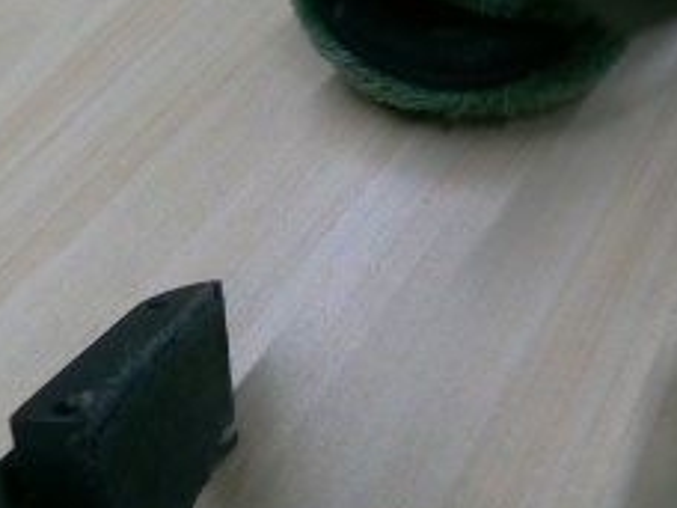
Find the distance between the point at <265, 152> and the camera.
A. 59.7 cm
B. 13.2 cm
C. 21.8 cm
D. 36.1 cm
B
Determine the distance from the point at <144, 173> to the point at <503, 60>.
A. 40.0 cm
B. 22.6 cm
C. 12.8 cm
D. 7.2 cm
D
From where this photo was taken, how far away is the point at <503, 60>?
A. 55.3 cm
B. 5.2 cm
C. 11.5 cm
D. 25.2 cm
C
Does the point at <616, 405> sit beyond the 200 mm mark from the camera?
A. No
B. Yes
A
